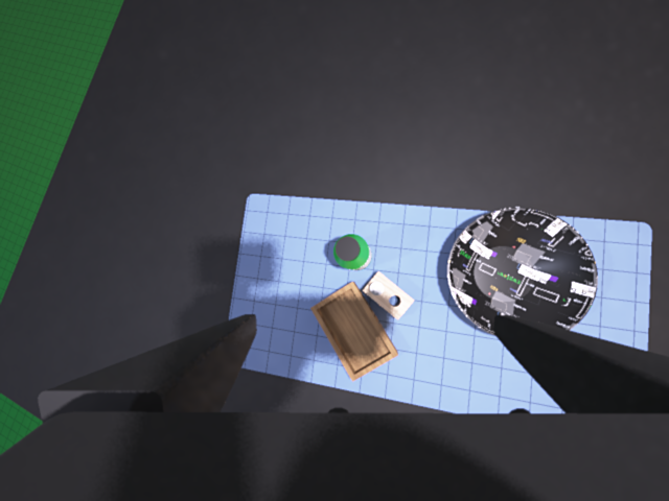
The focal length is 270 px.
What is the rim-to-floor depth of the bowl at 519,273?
4.7cm
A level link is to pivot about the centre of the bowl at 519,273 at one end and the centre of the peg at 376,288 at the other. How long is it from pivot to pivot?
18.6cm
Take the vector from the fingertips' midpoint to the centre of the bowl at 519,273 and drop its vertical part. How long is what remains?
17.9cm
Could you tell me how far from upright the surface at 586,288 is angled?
32°
